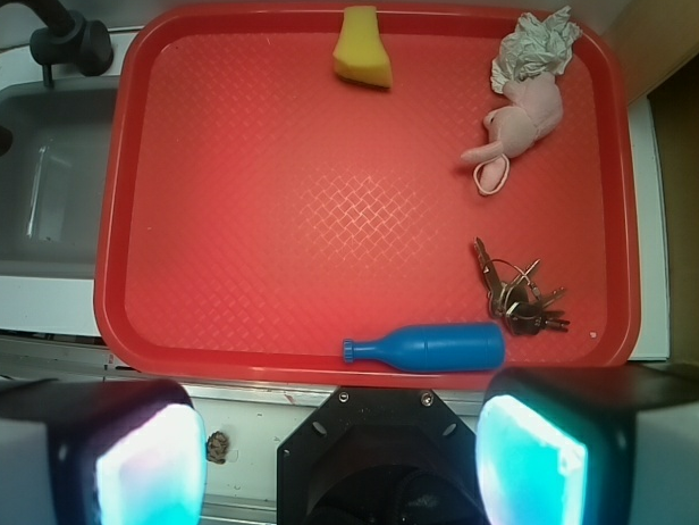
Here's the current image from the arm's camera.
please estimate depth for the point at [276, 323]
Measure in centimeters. 28.4 cm
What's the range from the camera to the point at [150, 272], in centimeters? 28.8 cm
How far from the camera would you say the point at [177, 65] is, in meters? 0.309 m
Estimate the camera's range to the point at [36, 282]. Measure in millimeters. 295 mm
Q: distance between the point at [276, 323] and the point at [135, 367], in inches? 4.5 in
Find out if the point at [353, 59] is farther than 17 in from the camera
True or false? False
